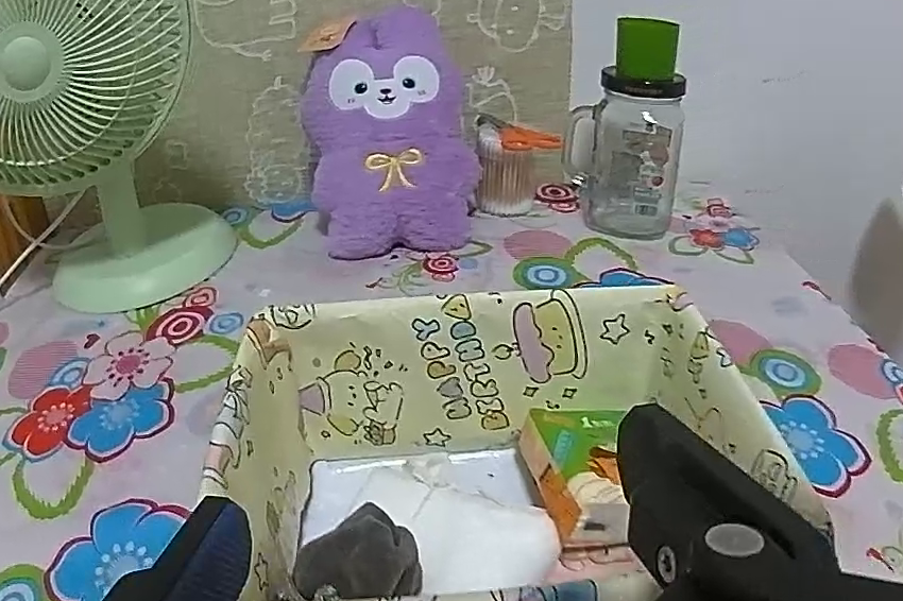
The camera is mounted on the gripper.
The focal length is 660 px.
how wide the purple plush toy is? 0.125 m
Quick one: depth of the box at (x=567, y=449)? 0.273 m
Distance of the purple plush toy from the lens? 0.502 m
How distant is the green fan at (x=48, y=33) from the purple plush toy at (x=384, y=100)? 0.271 m
